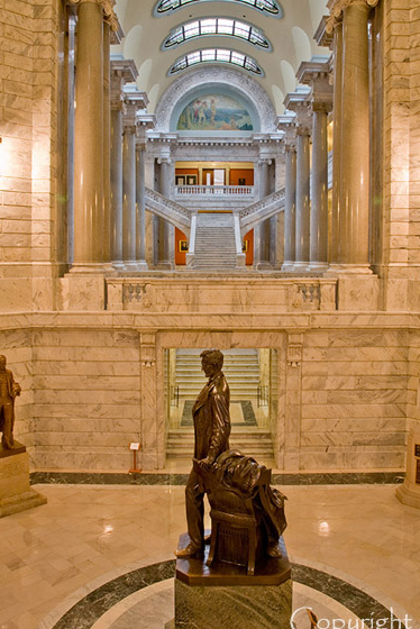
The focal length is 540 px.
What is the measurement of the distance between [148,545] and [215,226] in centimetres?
2201

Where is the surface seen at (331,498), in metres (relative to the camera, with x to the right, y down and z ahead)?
(2.22, 3.33, 10.01)

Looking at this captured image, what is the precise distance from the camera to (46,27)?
1111 centimetres

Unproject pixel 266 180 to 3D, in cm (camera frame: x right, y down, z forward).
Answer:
(351, -831, 3314)

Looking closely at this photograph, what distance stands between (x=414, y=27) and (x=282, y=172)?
21883mm

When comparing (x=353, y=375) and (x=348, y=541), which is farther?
(x=353, y=375)

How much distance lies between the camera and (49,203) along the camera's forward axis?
37.3 ft

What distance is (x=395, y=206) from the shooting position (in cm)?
1127

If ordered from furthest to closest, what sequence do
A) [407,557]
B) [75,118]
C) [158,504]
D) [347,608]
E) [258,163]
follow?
[258,163]
[75,118]
[158,504]
[407,557]
[347,608]

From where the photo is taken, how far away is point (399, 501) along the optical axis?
9.73 m

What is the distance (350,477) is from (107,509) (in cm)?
479

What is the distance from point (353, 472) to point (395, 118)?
7.40 meters

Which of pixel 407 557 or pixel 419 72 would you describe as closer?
pixel 407 557

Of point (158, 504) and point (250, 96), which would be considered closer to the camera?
point (158, 504)

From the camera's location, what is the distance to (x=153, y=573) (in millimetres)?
7421

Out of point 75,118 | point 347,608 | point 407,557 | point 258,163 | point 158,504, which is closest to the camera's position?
point 347,608

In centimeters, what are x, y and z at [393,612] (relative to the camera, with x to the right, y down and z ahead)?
(217, 352, 655)

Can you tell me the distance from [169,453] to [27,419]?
3.30 m

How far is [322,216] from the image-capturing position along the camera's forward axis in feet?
66.2

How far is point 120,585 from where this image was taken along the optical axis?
23.4ft

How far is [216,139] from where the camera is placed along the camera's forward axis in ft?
115

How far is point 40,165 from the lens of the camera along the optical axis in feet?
37.1

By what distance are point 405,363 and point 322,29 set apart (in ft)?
34.6
